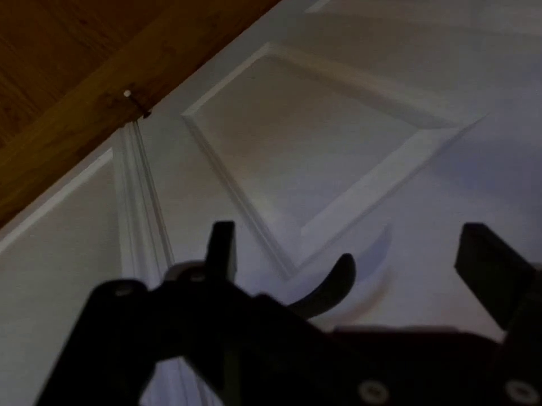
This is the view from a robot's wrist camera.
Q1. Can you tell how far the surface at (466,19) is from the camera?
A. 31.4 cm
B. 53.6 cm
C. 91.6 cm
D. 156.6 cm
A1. B

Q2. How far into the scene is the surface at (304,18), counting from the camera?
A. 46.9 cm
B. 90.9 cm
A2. B

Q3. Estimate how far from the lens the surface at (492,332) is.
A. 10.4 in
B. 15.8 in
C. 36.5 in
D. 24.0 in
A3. A

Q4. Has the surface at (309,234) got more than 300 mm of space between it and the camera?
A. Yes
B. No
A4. A

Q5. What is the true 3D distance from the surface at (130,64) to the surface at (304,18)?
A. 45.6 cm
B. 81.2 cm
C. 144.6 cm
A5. A

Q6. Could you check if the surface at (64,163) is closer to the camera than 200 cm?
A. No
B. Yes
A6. B

